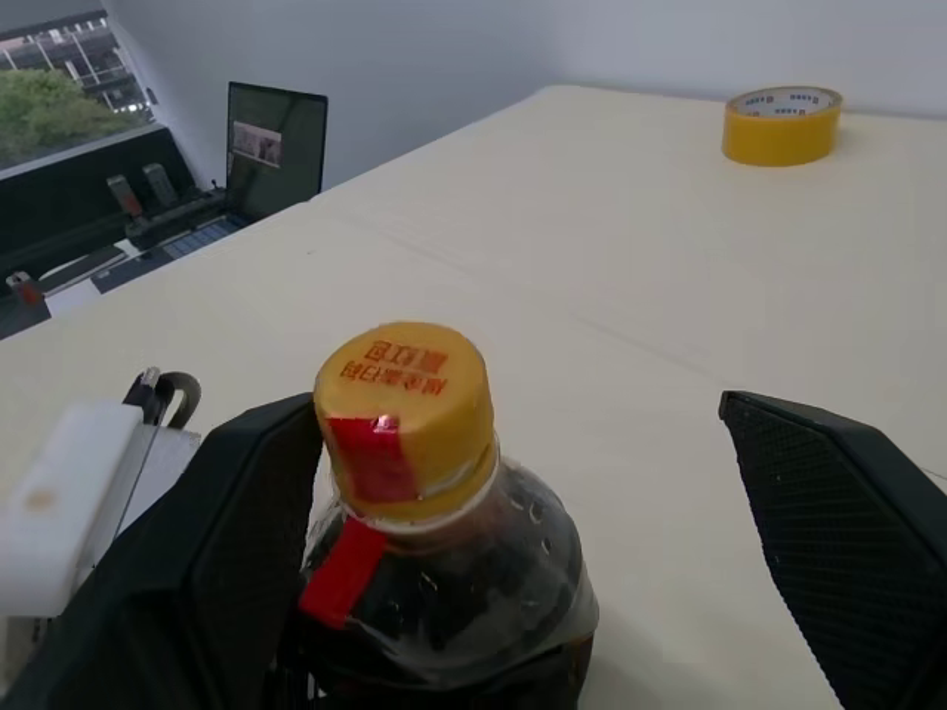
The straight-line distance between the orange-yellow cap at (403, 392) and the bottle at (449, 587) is 4.1 centimetres.
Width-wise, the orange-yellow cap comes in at 2.7 centimetres.
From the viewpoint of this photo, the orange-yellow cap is 9.1 centimetres away.
